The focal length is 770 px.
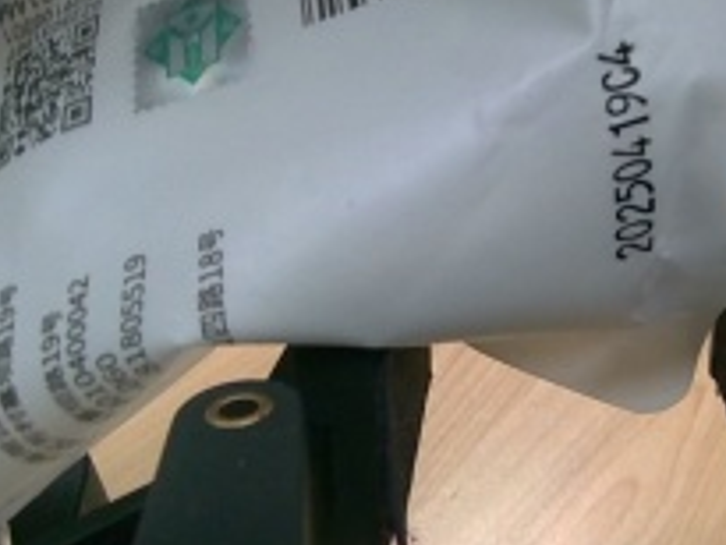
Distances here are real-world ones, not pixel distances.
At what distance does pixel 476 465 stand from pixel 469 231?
190 millimetres

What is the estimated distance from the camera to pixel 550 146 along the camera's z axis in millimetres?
59

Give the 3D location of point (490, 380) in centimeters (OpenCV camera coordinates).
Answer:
(4.5, 3.8, 27.0)

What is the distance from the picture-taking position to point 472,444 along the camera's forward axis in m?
0.246

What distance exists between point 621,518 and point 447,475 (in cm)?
5.4

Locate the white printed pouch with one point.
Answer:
(334, 83)

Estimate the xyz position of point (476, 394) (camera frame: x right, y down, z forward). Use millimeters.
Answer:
(40, 42, 265)

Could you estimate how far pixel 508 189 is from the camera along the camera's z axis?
6.0cm

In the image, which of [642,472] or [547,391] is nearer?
[642,472]

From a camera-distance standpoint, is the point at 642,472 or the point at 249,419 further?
the point at 642,472

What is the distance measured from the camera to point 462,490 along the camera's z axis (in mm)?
232

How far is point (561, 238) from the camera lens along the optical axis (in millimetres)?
61

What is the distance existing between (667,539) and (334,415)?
17.0cm

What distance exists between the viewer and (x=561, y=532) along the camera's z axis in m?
0.212

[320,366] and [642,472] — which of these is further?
[642,472]

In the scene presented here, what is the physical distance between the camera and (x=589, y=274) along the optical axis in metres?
0.063

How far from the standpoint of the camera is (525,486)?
0.229 metres

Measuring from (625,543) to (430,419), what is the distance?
7.7cm
